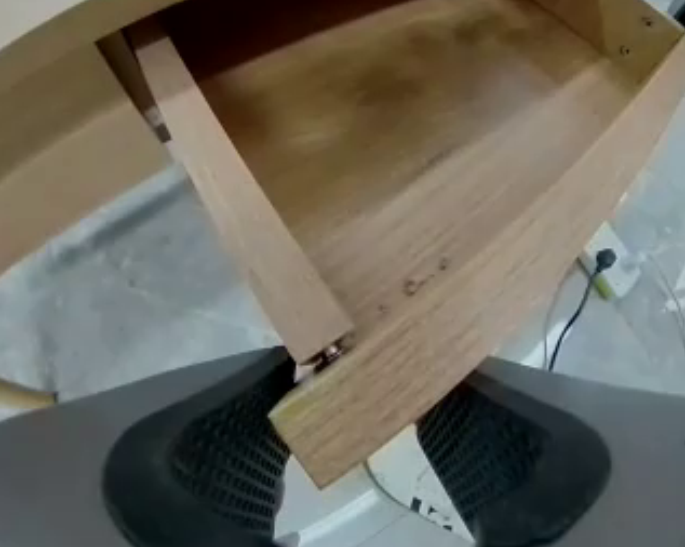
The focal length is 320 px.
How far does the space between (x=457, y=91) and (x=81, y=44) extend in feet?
0.531

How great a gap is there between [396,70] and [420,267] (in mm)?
100

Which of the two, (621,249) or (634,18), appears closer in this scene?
(634,18)

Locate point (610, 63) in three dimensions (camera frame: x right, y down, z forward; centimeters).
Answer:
(18.5, -13.1, 15.2)

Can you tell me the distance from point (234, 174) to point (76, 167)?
13.7 cm

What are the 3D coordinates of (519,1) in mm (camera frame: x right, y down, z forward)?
(134, -193, 167)

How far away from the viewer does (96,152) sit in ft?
0.481

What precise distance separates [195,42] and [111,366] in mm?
493

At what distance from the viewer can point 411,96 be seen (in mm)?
139

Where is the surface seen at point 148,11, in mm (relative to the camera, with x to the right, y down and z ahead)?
(-70, -86, 80)

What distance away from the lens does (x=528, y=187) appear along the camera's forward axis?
0.135 meters

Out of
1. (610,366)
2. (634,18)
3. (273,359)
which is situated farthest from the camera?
(610,366)

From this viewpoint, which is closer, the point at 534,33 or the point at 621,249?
the point at 534,33

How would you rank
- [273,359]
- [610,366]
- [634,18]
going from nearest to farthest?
[273,359], [634,18], [610,366]

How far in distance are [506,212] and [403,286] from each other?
2.26 inches

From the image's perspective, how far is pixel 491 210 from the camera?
133 mm

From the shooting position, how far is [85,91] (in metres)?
0.112

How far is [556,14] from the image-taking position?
0.526ft

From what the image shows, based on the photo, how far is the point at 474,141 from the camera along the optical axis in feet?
0.448

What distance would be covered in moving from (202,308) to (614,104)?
526 mm

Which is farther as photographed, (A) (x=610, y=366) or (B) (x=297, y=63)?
(A) (x=610, y=366)

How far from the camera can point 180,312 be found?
1.569 ft

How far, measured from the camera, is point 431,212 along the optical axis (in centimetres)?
13.1
